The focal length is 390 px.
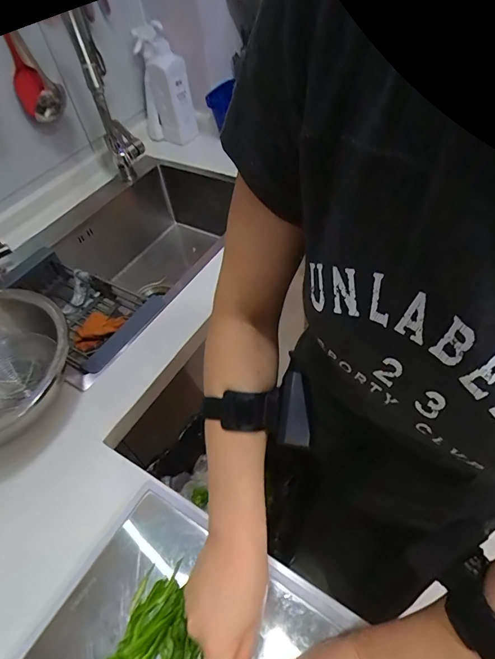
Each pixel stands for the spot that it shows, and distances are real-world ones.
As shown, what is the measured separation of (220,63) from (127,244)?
0.54 metres

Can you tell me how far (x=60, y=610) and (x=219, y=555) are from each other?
9.31 inches

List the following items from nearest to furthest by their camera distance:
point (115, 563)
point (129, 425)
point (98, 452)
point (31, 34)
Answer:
point (115, 563)
point (98, 452)
point (129, 425)
point (31, 34)

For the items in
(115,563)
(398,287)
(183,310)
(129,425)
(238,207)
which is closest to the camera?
(398,287)

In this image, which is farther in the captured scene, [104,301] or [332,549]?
[104,301]

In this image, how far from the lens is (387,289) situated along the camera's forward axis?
0.23 metres

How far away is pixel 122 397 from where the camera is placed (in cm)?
63.1

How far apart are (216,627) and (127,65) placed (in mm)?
1231

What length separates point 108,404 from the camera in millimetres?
624

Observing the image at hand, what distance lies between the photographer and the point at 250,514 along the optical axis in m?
0.35

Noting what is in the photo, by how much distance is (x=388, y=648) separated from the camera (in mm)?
344

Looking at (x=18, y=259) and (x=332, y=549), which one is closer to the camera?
(x=332, y=549)

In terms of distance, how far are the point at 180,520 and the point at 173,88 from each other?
1.02 metres

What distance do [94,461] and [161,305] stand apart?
0.30m

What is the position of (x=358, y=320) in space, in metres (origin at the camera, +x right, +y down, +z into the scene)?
(0.072, -0.006, 0.254)

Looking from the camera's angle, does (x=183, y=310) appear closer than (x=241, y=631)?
No

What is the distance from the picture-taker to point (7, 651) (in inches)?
17.16

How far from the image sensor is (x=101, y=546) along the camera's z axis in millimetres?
479

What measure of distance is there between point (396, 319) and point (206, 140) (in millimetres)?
1033

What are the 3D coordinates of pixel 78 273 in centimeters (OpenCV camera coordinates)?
(-36.9, -12.1, 85.1)

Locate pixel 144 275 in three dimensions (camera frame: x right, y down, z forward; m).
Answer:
(-0.305, -0.161, 1.160)

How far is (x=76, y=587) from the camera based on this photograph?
450 millimetres

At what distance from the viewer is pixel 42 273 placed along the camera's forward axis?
883mm
